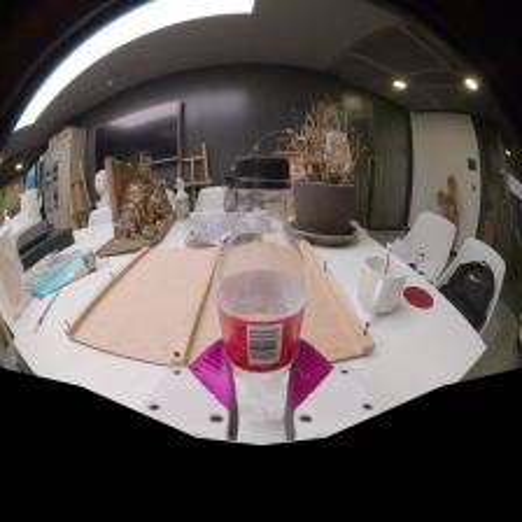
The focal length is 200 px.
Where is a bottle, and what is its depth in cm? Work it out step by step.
Pixel: (259, 283)
Opposite edges: (215, 287), (306, 287)
Apparent size = 306 - 215 = 91 px
Real size ≈ 4.3 cm
Depth = focal length * real size / apparent size = 200 * 4.3 / 91 = 9.5 cm
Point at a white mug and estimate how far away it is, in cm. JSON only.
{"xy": [378, 292], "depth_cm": 28.6}
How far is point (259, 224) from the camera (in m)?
0.087
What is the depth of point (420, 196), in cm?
288.5
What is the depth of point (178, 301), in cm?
37.8
